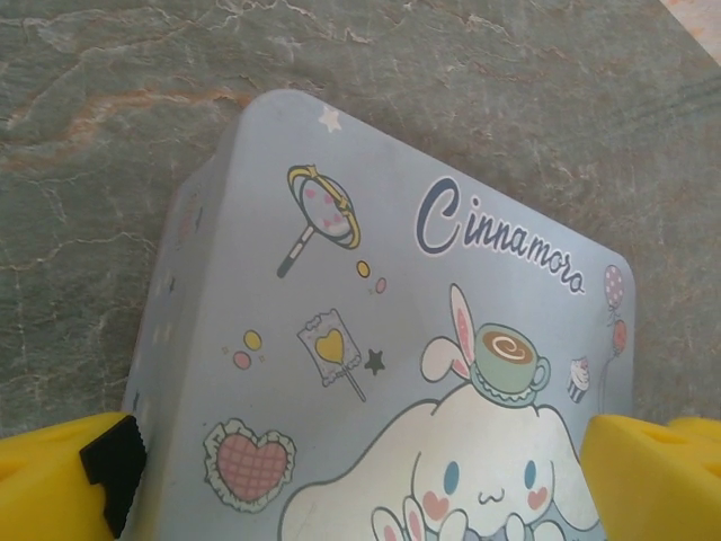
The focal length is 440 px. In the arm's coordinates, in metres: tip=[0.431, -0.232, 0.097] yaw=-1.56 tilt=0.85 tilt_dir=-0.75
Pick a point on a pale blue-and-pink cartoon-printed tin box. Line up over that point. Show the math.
Pale blue-and-pink cartoon-printed tin box: at (381, 349)
Spot straight below the gripper: (346, 431)
Offset right in the image ≈ 0.009 m
Offset up in the image ≈ 0.018 m
Image right, in the arm's axes = (cos(yaw), sin(yaw)) = (cos(-1.56), sin(-1.56)) = (0.011, -1.000)
Image up, in the arm's axes = (-sin(yaw), cos(yaw)) = (1.000, 0.011)
Move = offset right × image right + offset up × image up = 0.009 × (0.011, -1.000) + 0.018 × (1.000, 0.011) = (0.018, -0.009) m
New position = tip + move = (0.431, -0.232) + (0.018, -0.009) = (0.449, -0.241) m
Distance to move = √(0.018² + (-0.009)²) = 0.02012 m
Already lined up (within 0.02 m)? 0.02012 ≥ 0.02, so no
